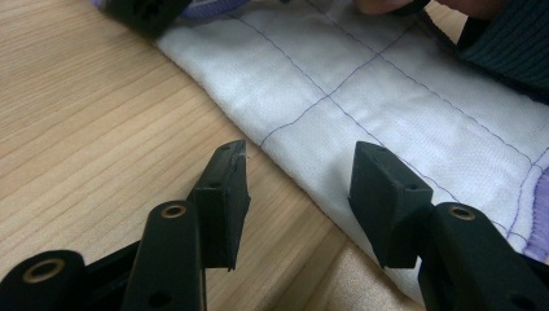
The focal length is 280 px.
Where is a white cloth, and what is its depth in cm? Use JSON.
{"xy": [387, 109], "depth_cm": 13.5}
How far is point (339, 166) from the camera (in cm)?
11.5
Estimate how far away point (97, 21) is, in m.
0.151
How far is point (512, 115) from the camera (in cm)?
13.9
